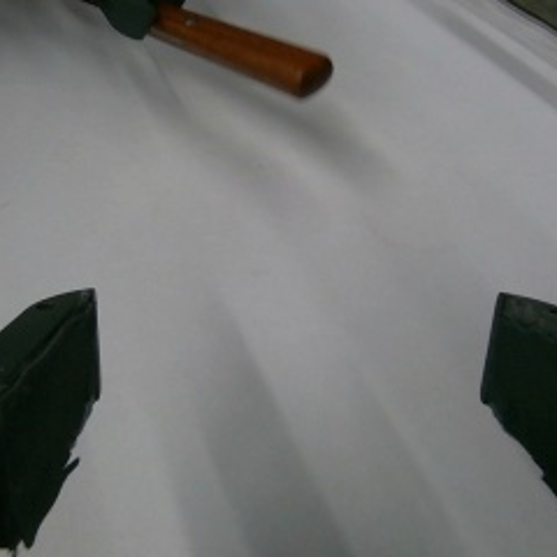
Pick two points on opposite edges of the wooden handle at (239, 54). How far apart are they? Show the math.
Actual size ~ 1.4 cm
Endpoints: (234, 71), (248, 32)
Size in the image = sqrt((248 - 234)**2 + (71 - 32)**2) = 41 px
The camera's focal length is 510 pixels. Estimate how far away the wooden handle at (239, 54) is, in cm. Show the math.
Depth = focal length * actual size / size in the image = 510 * 1.4 / 41 = 17.4 cm
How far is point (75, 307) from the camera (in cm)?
8.6
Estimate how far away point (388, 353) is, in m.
0.144
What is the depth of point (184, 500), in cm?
13.3
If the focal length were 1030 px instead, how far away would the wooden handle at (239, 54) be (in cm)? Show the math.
Depth = focal length * actual size / size in the image = 1030 * 1.4 / 41 = 35.2 cm
